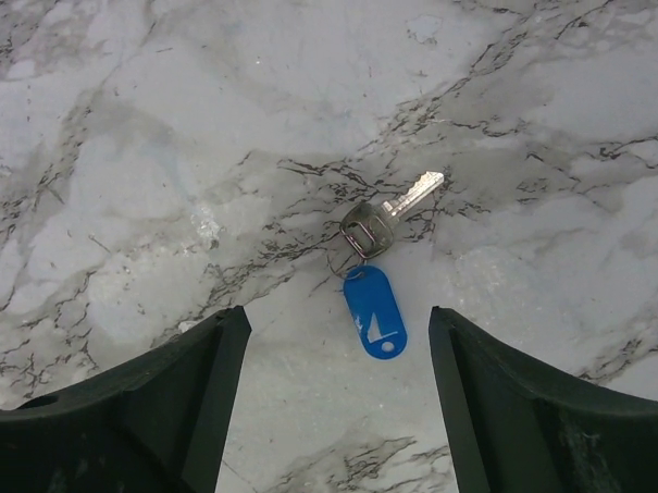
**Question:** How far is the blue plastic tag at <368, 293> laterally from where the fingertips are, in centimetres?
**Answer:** Right 1.4 cm

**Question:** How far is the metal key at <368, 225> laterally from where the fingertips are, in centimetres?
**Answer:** Right 1.4 cm

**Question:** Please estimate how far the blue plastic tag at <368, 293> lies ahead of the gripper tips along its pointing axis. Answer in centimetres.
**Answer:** 3.9 cm

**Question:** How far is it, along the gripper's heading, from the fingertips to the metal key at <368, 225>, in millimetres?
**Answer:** 61 mm

